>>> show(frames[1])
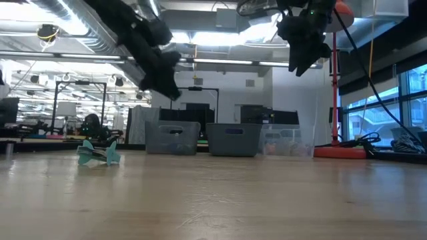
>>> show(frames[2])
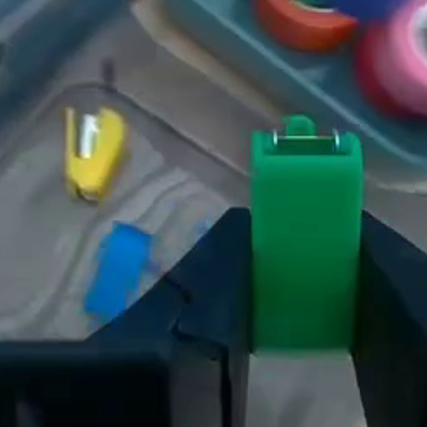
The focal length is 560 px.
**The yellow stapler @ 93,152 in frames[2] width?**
1.0 inches.

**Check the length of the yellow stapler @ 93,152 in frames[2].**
1.6 inches.

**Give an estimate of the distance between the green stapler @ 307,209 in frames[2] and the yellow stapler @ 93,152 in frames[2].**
7.0 inches.

